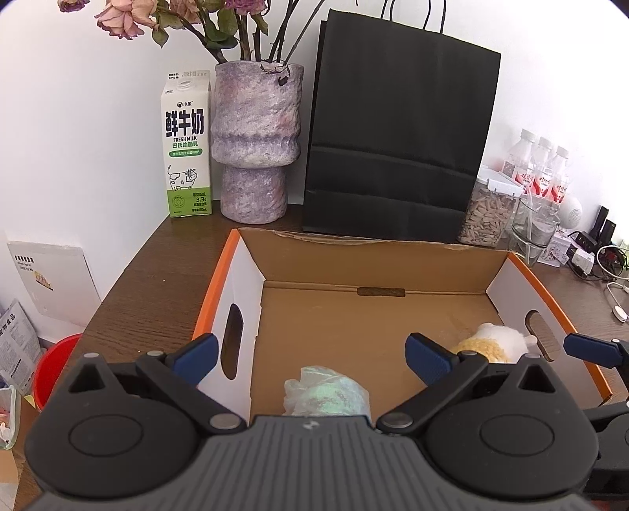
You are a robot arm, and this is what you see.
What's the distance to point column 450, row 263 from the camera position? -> 31.4 cm
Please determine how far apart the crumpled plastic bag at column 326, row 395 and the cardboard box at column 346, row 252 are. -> 16.7 cm
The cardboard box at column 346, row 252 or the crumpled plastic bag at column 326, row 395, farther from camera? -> the cardboard box
